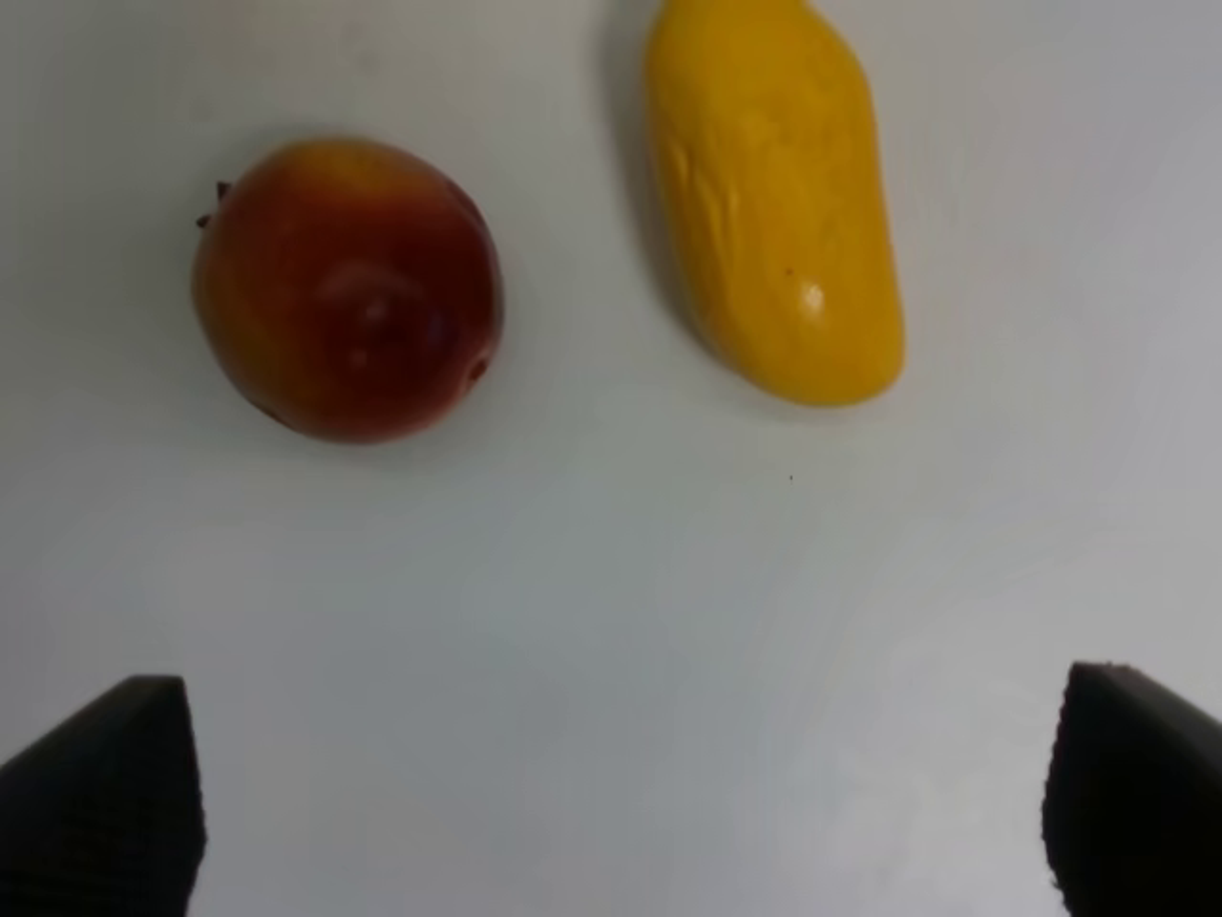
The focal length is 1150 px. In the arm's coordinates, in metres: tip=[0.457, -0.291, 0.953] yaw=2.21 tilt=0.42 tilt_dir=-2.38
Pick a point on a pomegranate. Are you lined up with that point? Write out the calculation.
Pomegranate: at (348, 287)
Where the gripper would land: (664, 587)
Offset right in the picture ≈ -0.075 m
Offset up in the picture ≈ 0.079 m
Picture right, in the arm's axes = (cos(yaw), sin(yaw)) = (cos(2.21), sin(2.21)) = (-0.597, 0.803)
Picture up, in the arm's axes = (-sin(yaw), cos(yaw)) = (-0.803, -0.597)
Move = offset right × picture right + offset up × picture up = -0.075 × (-0.597, 0.803) + 0.079 × (-0.803, -0.597) = (-0.019, -0.107) m
Target = tip + move = (0.457, -0.291) + (-0.019, -0.107) = (0.438, -0.398) m
Distance to move = √((-0.019)² + (-0.107)²) = 0.109 m
Lined up (within 0.02 m)? 0.109 ≥ 0.02, so no
